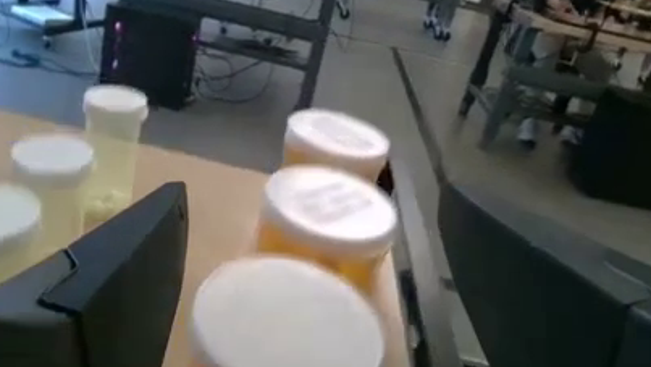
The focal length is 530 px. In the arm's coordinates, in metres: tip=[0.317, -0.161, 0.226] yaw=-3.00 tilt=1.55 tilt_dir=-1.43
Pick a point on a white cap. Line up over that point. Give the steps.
White cap: at (285, 327)
Where the gripper would land: (292, 323)
Error right in the picture: about -0.002 m
Error up in the picture: about -0.002 m
Picture right, in the arm's axes = (cos(yaw), sin(yaw)) = (cos(-3.00), sin(-3.00)) = (-0.990, -0.141)
Picture up, in the arm's axes = (-sin(yaw), cos(yaw)) = (0.141, -0.990)
Move = error right * picture right + error up * picture up = -0.002 * (-0.990, -0.141) + (-0.002) * (0.141, -0.990) = (0.002, 0.002) m
New position = tip + move = (0.317, -0.161) + (0.002, 0.002) = (0.319, -0.159) m
Length of the move = sqrt(0.002^2 + 0.002^2) = 0.003 m
Lined up before moving (within 0.02 m)? 0.003 < 0.02, so yes
